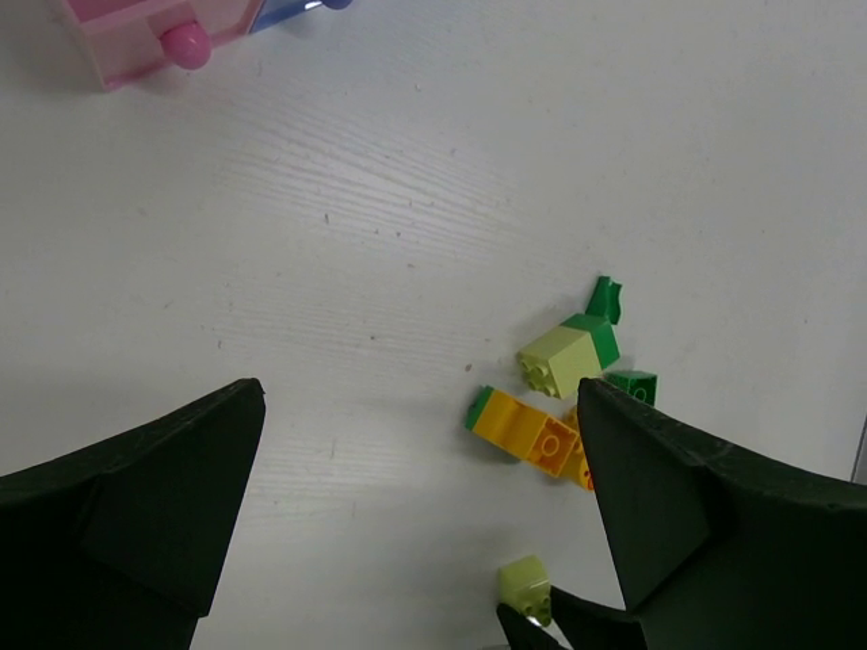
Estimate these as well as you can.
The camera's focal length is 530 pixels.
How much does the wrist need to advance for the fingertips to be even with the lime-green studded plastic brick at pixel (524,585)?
1.6 cm.
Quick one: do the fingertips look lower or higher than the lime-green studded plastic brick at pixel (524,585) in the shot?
Higher.
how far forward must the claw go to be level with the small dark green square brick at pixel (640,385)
14.0 cm.
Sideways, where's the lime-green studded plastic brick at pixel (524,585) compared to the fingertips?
6.9 cm right.
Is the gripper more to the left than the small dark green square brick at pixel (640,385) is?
Yes.
